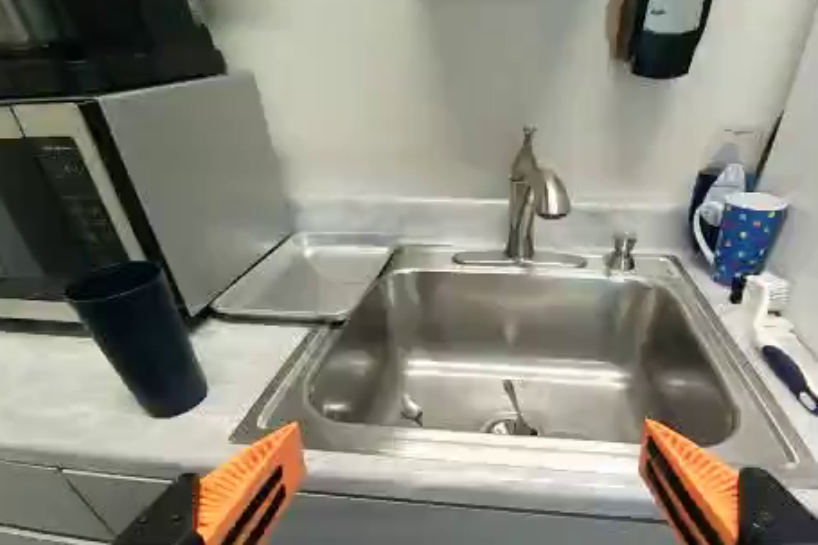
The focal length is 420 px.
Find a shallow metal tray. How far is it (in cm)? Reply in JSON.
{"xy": [304, 281], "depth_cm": 74.5}
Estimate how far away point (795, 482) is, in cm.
39.2
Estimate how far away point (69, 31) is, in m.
0.511
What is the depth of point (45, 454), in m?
0.449
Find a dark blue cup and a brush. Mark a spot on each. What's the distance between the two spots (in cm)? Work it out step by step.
Dark blue cup: pixel (139, 342), depth ≈ 41.7 cm
Brush: pixel (793, 369), depth ≈ 48.8 cm
Gap in the image plane ≈ 70.8 cm
Depth gap = 48.8 - 41.7 = 7.1 cm
Straight-line distance = √(gap in the image plane² + depth gap²) = √(70.8² + 7.1²) = 71.2 cm
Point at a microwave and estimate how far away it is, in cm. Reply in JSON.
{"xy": [11, 211], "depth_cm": 48.9}
